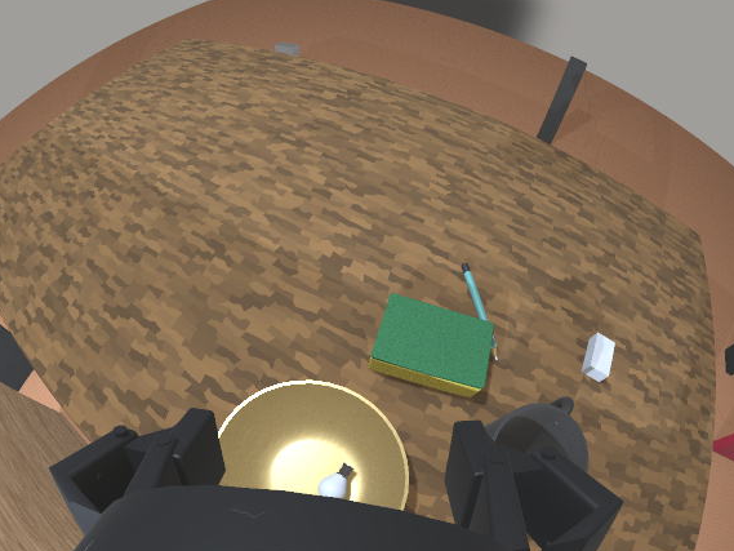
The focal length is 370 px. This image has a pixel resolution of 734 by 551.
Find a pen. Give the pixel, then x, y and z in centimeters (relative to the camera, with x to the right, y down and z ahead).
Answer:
[477,301], at (12.8, 3.0, 40.9)

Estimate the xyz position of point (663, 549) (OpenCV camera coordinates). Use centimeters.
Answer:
(35.5, 32.7, 24.5)

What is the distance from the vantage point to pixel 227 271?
41.5 cm

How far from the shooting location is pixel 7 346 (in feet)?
2.89

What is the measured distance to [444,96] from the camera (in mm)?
2312

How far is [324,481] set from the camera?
0.28 metres

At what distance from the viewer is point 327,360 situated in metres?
0.37

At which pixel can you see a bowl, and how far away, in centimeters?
(314, 443), 31.4 centimeters

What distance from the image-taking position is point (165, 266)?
1.349 ft

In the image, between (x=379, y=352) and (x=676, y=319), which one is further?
(x=676, y=319)

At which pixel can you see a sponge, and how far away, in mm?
[432,346], 343 mm

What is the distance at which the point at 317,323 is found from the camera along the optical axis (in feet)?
1.27

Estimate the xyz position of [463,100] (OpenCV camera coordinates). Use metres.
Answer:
(0.679, -1.233, 2.312)

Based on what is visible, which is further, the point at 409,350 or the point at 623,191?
the point at 623,191

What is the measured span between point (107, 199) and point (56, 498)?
2.143 ft

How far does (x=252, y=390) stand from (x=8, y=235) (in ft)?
1.78

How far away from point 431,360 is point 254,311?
0.644 ft

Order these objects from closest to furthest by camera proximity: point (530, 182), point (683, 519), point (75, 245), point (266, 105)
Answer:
1. point (683, 519)
2. point (75, 245)
3. point (530, 182)
4. point (266, 105)

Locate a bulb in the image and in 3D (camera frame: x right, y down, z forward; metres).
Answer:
[336, 483], at (-0.026, 0.176, 0.275)

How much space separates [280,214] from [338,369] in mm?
223

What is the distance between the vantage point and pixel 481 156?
1.906ft

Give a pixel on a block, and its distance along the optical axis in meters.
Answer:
(599,358), 0.366 meters
